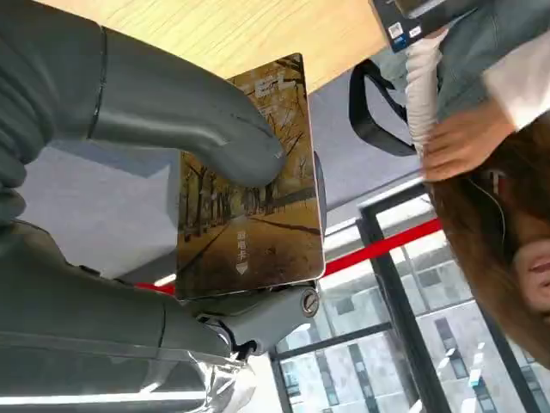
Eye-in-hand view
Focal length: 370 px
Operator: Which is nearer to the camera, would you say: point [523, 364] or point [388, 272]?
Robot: point [523, 364]
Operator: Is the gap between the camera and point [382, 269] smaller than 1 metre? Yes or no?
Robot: no
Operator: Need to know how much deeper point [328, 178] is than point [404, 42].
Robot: 2.37 metres
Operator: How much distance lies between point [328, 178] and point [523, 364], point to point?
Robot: 2.05 metres
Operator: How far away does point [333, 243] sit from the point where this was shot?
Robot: 3.86 metres
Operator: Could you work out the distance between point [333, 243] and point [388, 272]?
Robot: 0.67 metres
